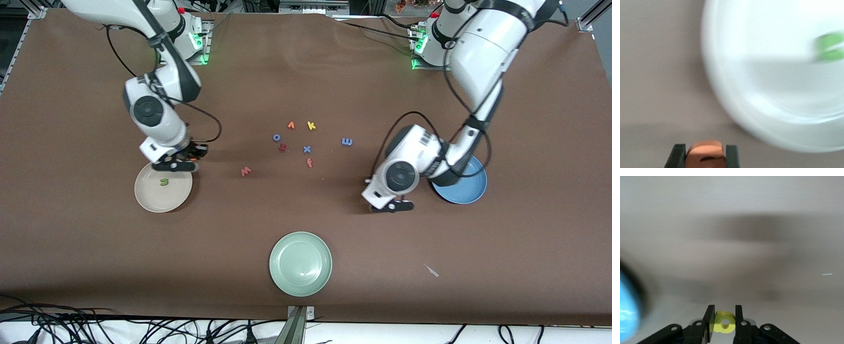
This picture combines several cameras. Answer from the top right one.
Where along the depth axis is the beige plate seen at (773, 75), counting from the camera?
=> 217 mm or so.
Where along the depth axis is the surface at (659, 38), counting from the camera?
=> 204 mm or so.
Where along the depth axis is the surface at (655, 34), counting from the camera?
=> 202 mm or so.
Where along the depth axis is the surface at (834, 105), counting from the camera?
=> 231 mm or so.
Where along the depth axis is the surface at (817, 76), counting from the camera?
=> 223 mm or so.
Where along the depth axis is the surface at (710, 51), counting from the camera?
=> 186 mm or so.
